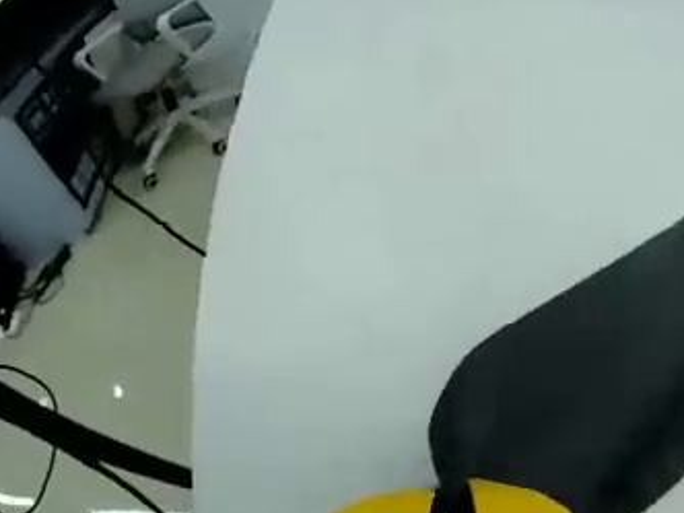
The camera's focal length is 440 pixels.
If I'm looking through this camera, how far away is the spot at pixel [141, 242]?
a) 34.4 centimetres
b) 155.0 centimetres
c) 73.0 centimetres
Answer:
b
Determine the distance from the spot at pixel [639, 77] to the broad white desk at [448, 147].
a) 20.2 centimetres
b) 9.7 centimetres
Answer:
a
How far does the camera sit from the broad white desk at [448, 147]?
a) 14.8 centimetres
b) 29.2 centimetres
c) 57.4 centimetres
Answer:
b
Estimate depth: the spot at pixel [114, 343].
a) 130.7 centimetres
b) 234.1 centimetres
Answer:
a
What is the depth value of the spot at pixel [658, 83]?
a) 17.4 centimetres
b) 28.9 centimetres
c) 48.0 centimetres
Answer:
b
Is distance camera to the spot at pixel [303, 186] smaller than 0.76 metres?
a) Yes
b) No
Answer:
a
